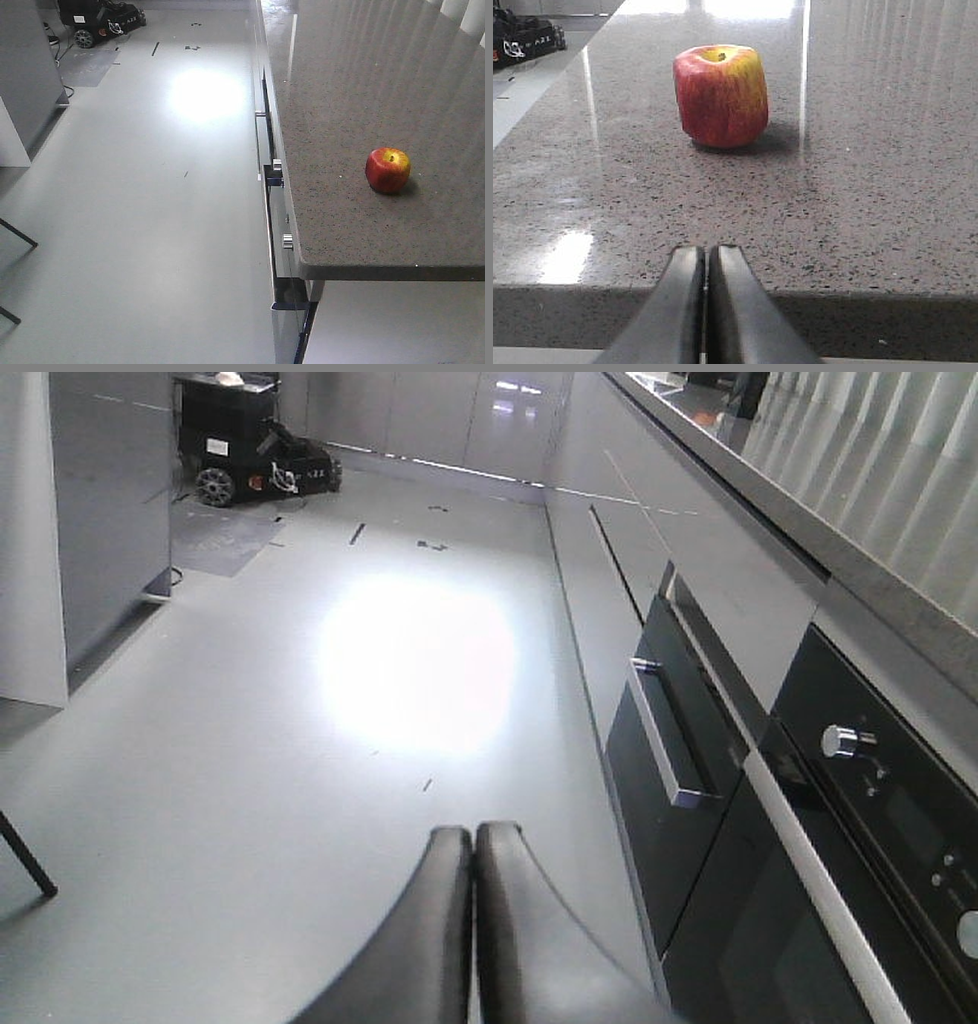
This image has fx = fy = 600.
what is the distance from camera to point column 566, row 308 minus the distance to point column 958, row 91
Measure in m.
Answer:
-0.221 m
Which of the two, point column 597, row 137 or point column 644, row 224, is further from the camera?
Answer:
point column 597, row 137
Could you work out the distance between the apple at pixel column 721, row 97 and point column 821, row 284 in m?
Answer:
0.152 m
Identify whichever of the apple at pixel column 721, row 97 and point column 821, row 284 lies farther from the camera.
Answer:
the apple at pixel column 721, row 97
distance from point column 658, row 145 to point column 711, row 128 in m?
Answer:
0.046 m
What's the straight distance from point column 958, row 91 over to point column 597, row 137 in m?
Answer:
0.302 m
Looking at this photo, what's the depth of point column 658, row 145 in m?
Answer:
0.422 m
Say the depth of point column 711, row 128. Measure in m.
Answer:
0.397 m
